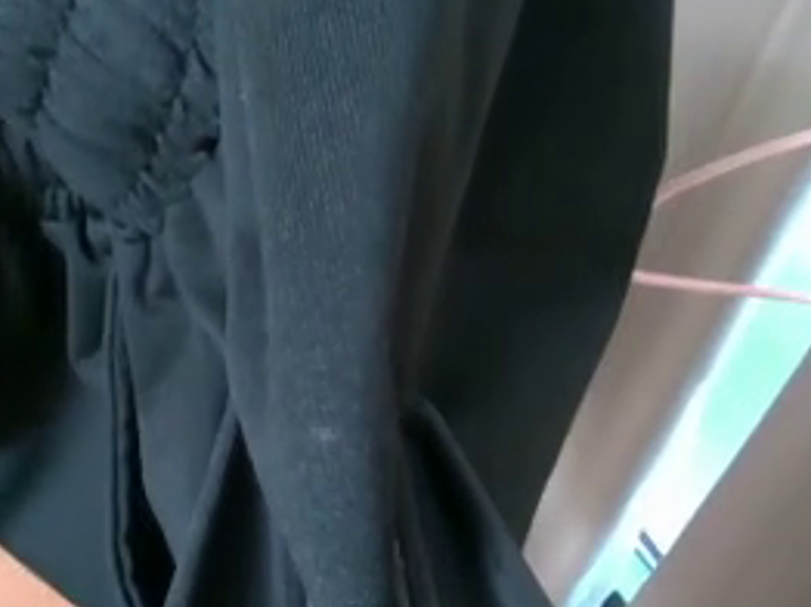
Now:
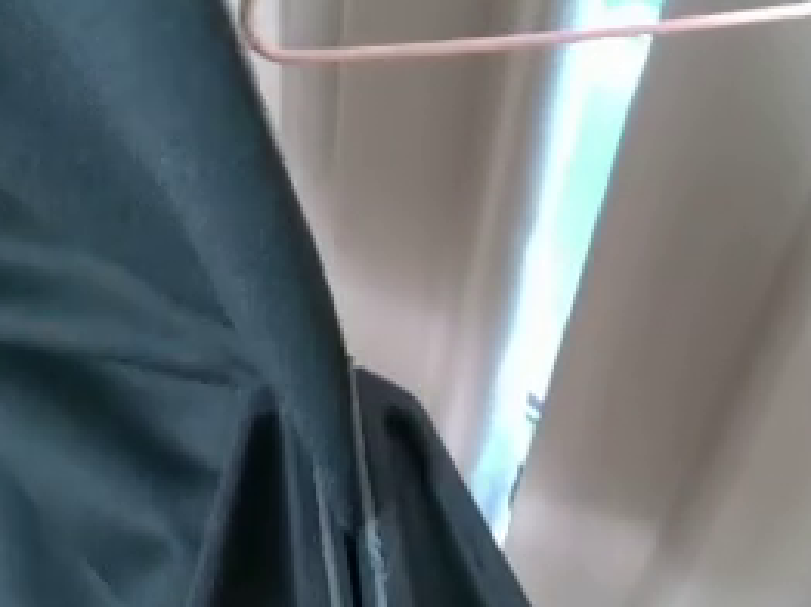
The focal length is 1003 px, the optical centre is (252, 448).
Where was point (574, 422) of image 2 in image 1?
[699, 566]
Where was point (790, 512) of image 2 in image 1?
out of view
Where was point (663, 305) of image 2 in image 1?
out of view
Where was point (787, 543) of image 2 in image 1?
out of view
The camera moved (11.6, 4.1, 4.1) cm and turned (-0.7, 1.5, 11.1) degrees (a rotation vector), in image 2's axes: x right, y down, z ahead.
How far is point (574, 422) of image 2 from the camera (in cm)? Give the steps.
In image 1: (699, 566)
Lens distortion: small
Without the rotation = (699, 566) rotated by (0.7, -1.5, -11.1) degrees = (681, 468)
Parallax in x = 681 − 574 = 107 px
Pixels from centre = 681 − 252 = 429 px
Depth = (focal length × move right − pixels from centre × move ahead) / parallax = (1003 × 11.6 − 429 × 4.1) / 107 = (11634.8 − 1758.9) / 107 = 9875.9 / 107 = 92.3 cm
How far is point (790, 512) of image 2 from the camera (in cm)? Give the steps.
In image 1: out of view, so can't triangulate
Estimated depth ≈ 77.0 cm
